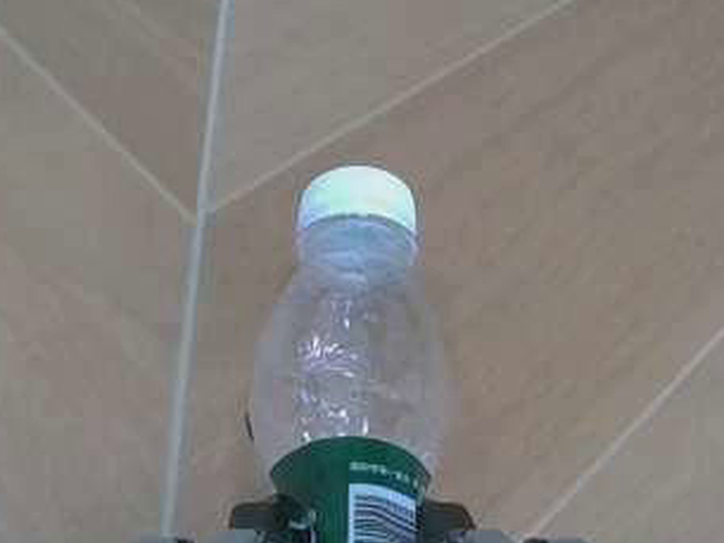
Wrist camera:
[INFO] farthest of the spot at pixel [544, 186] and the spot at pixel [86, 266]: spot at pixel [544, 186]
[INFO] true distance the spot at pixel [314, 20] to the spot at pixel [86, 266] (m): 0.15
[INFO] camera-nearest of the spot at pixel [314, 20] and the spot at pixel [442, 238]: spot at pixel [442, 238]
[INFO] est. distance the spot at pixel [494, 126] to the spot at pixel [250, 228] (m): 0.11
